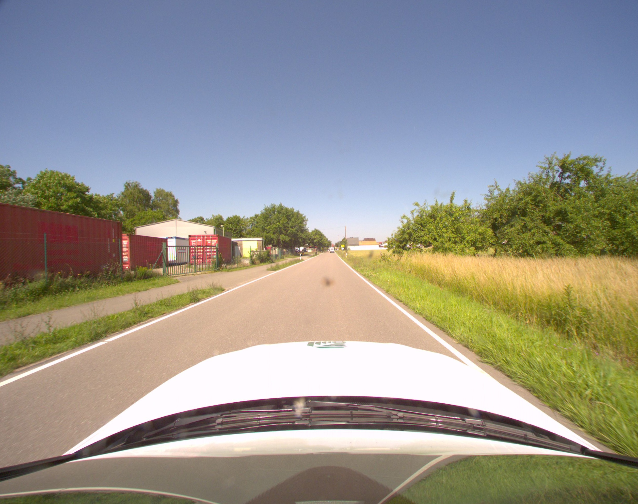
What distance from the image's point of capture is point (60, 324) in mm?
5189

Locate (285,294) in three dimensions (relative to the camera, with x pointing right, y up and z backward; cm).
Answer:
(-134, -154, -849)

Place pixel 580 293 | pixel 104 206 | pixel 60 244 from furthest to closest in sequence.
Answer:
pixel 104 206, pixel 60 244, pixel 580 293

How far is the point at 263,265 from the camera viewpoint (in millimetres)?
26444

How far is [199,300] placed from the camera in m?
7.74

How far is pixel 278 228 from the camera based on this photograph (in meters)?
56.9

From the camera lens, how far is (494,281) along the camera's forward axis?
238 inches

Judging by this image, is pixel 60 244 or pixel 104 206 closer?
pixel 60 244

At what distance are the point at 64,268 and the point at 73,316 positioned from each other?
4.71 m

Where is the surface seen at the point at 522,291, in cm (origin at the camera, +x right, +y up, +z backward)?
(447, -89, -534)

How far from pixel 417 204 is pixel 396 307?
1402cm

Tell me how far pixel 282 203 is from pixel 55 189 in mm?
39469

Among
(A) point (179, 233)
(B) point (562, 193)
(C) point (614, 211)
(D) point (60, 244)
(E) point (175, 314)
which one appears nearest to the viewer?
(E) point (175, 314)

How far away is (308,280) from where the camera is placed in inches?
475

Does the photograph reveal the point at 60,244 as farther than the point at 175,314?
Yes

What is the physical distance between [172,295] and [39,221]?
5.33 meters

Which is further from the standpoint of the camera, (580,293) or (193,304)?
(193,304)

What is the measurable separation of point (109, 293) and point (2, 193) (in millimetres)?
43428

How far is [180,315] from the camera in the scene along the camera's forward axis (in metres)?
5.83

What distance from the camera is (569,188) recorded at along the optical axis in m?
17.0

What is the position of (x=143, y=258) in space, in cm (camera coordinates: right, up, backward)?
(-1388, -63, -1846)

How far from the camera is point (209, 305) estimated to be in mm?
6840

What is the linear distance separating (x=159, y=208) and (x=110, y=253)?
61.8 metres
